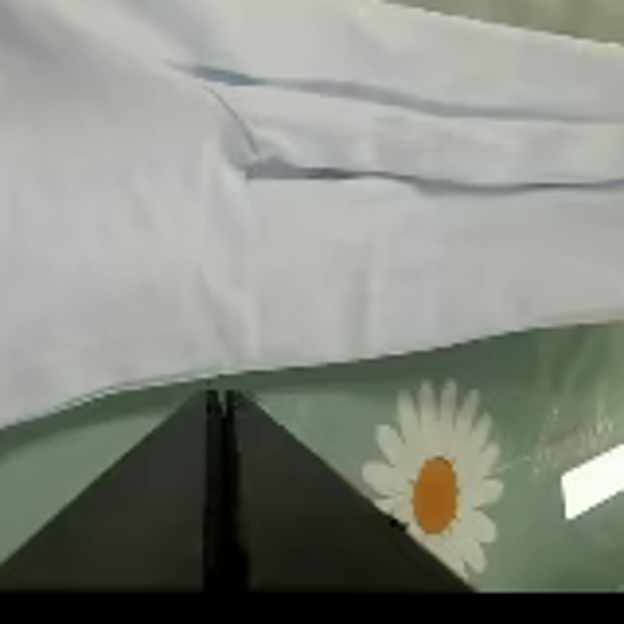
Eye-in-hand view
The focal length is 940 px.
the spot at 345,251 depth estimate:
16.9 in
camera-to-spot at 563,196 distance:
21.9 in
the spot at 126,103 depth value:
13.4 in
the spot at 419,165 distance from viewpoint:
18.3 in
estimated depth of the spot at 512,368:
21.0 in
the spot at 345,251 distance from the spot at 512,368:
6.0 in
